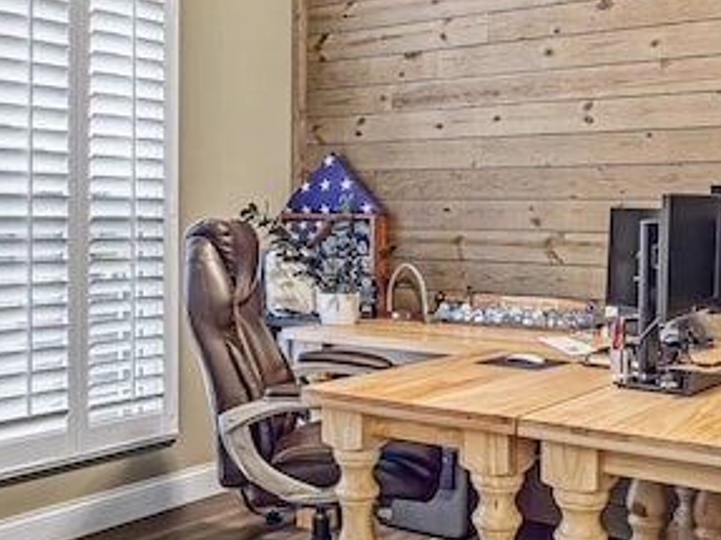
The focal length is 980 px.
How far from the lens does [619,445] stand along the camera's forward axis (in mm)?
2114

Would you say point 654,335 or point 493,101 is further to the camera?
point 493,101

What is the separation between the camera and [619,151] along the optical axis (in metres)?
3.74

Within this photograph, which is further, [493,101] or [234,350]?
[493,101]

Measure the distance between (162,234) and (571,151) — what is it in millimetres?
1696

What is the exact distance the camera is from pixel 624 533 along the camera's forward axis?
12.4ft

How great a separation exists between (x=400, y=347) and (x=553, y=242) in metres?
0.84

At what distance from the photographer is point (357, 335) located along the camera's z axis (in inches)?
151

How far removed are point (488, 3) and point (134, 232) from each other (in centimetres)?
174

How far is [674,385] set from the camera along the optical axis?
251 cm

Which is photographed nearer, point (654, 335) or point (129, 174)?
point (654, 335)

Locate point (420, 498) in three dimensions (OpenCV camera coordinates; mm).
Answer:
(186, 680, 2983)

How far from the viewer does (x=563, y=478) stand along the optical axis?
223 cm

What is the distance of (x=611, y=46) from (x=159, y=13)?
1813mm

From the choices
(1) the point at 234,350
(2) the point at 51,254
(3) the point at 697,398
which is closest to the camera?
(3) the point at 697,398

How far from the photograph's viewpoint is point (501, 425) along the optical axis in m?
2.27

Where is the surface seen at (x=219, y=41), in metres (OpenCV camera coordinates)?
(-0.62, -1.02, 4.35)

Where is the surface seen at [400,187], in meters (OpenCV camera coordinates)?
(0.19, -0.38, 4.43)

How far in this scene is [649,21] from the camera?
3628mm

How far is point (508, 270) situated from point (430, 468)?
52.7 inches

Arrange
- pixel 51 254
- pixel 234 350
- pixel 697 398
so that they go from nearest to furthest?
pixel 697 398 → pixel 234 350 → pixel 51 254

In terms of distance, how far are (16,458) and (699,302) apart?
2.39m

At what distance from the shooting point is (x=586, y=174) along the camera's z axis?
12.6 ft
